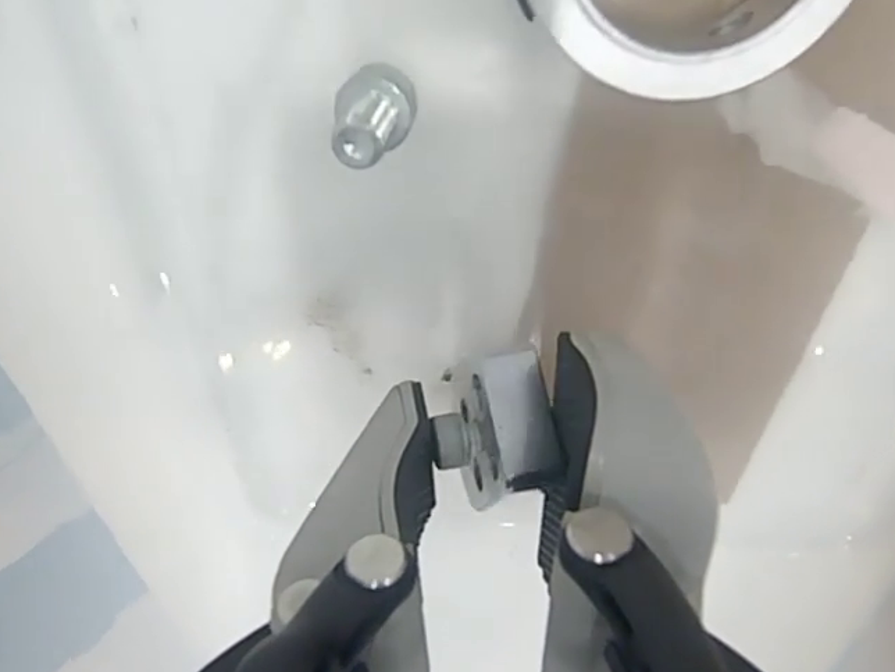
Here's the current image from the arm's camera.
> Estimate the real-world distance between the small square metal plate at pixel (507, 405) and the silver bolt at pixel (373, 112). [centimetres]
Approximately 5.6 centimetres.
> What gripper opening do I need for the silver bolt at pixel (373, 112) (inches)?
Something like 0.5 inches.
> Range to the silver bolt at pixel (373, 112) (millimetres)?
The depth is 113 millimetres.
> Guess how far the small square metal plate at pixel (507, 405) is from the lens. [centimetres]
Somewhere near 11.8 centimetres.
